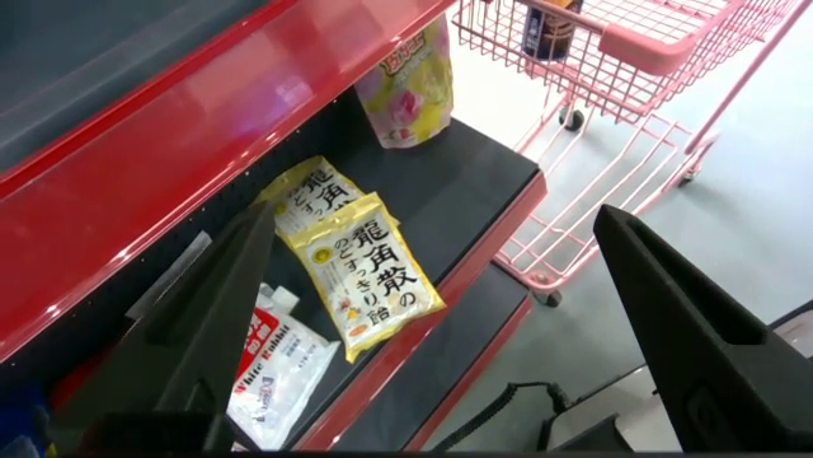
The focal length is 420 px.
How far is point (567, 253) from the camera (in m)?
1.04
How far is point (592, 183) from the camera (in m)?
1.14
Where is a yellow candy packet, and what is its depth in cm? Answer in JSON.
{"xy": [374, 285], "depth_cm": 51.5}
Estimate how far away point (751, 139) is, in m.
1.22
